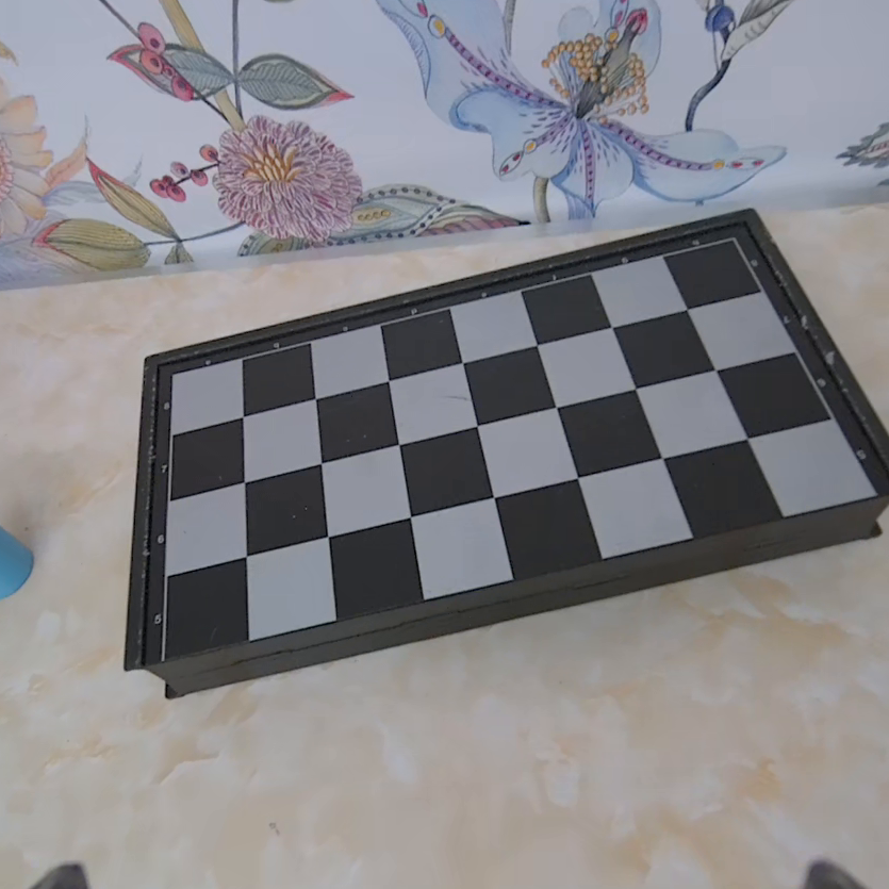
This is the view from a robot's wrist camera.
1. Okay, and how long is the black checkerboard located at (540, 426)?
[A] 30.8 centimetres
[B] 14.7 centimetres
A
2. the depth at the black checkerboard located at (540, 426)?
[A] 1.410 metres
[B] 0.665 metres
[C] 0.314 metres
C
